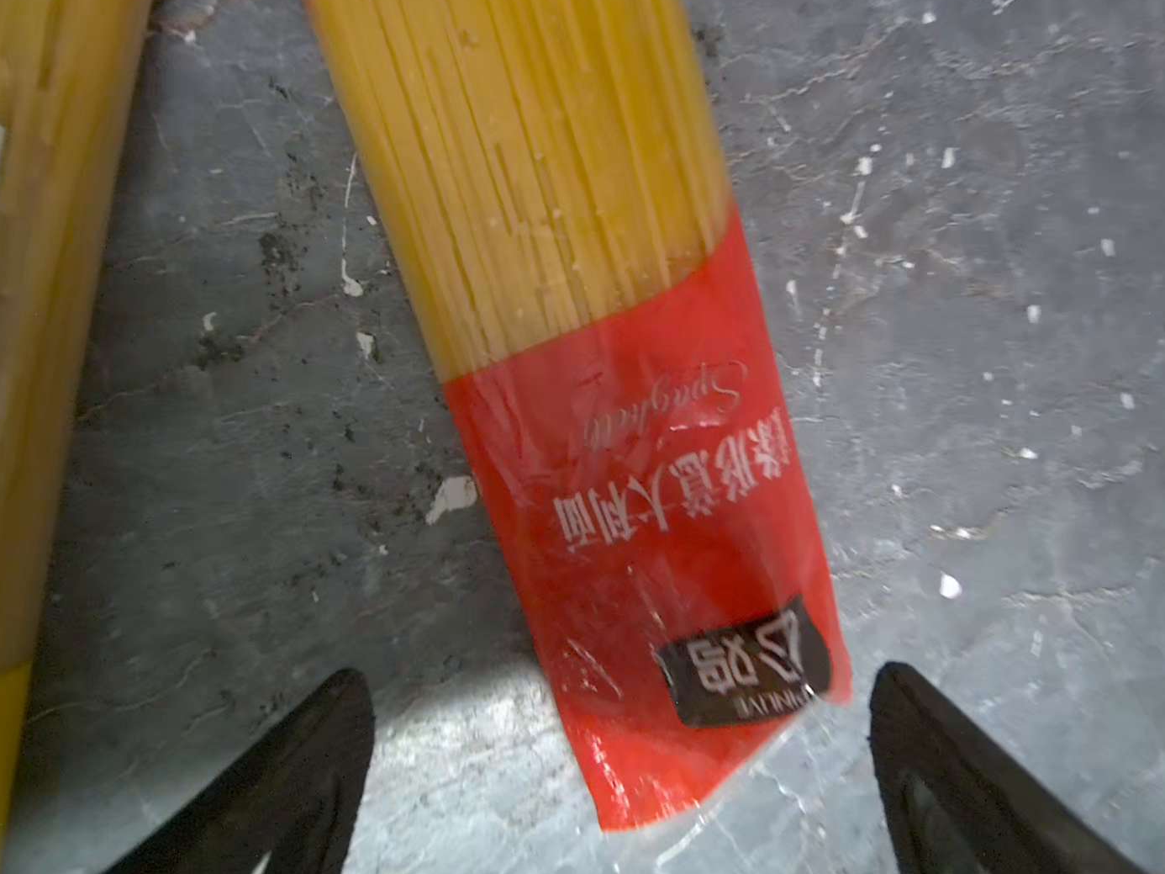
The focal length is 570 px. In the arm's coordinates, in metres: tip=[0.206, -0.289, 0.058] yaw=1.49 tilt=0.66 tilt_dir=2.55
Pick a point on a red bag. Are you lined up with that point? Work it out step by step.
Red bag: pixel (648, 520)
Where the gripper would land if it went straight down: (580, 658)
Error right in the picture ≈ 0.010 m
Error up in the picture ≈ 0.028 m
Picture right, in the arm's axes = (cos(yaw), sin(yaw)) = (cos(1.49), sin(1.49)) = (0.081, 0.997)
Picture up, in the arm's axes = (-sin(yaw), cos(yaw)) = (-0.997, 0.081)
Move = error right × picture right + error up × picture up = 0.010 × (0.081, 0.997) + 0.028 × (-0.997, 0.081) = (-0.027, 0.012) m
Target = tip + move = (0.206, -0.289) + (-0.027, 0.012) = (0.179, -0.277) m
Distance to move = √((-0.027)² + 0.012²) = 0.030 m
Lined up (within 0.02 m)? 0.030 ≥ 0.02, so no
